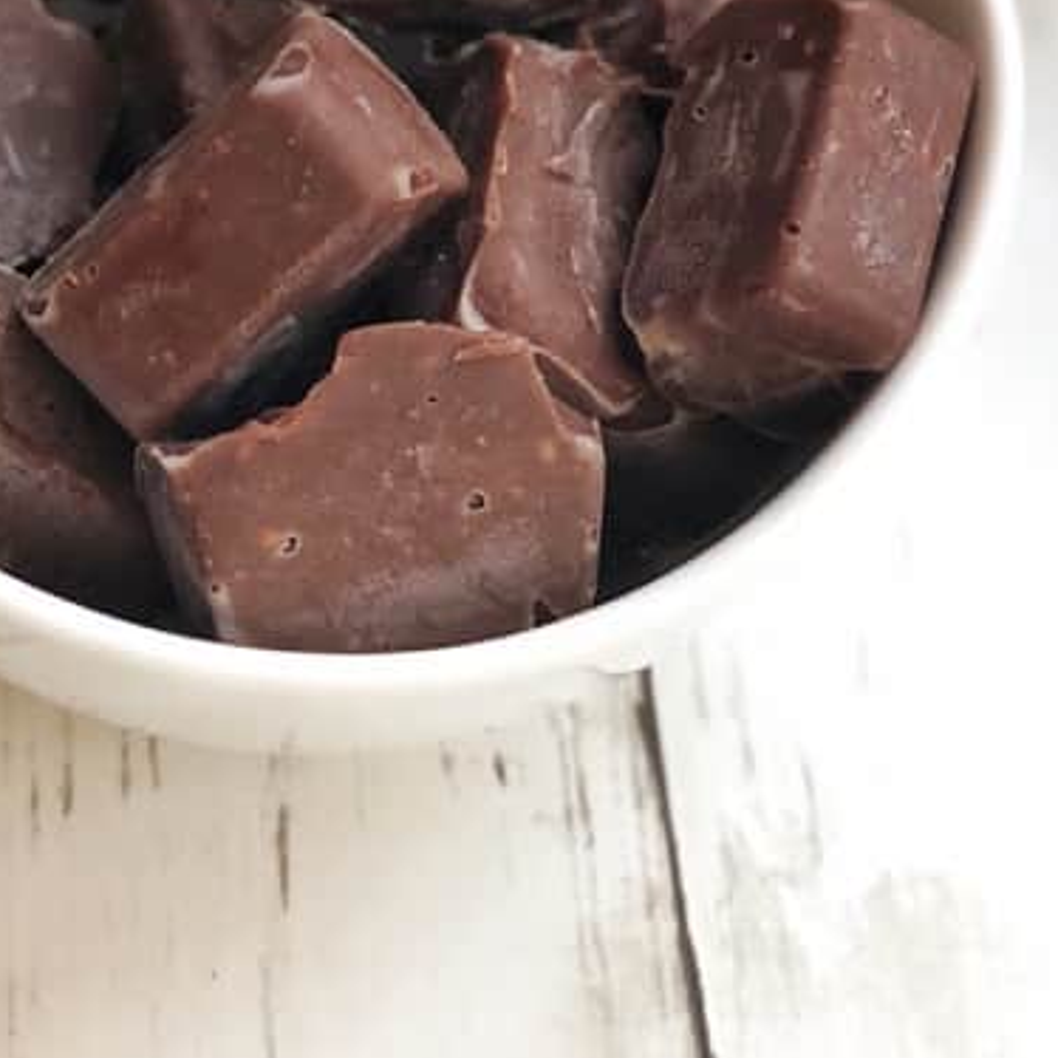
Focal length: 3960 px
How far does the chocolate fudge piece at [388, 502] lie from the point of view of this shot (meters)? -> 0.360 meters
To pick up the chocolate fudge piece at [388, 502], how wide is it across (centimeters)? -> 4.0 centimeters
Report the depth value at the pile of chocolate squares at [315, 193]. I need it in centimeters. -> 36.9 centimeters
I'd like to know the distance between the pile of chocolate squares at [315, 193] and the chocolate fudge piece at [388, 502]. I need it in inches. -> 1.2 inches
